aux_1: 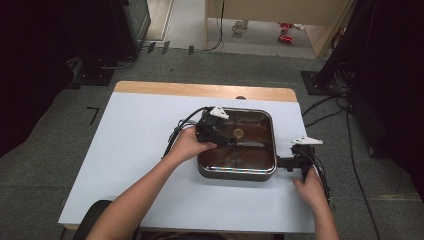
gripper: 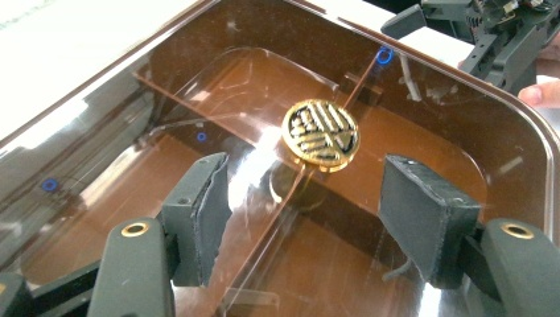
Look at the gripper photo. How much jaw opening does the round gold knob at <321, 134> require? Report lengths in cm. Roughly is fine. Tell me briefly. 3 centimetres or so.
